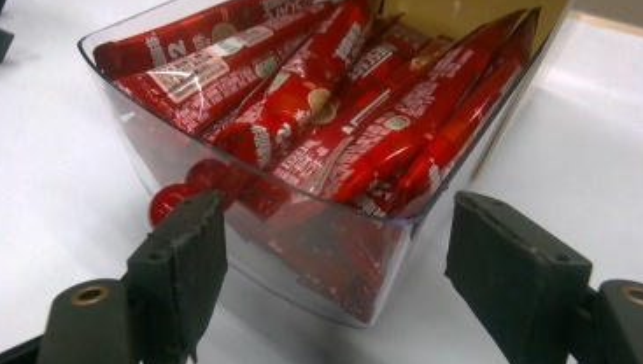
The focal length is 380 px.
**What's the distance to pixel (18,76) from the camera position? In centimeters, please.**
~23.7 centimeters

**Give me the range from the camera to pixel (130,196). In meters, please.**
~0.176 meters

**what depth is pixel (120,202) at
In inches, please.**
~6.8 inches

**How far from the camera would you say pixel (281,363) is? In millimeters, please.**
~131 millimeters

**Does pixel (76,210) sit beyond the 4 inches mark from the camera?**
yes

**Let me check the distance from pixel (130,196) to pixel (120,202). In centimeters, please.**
~0.5 centimeters

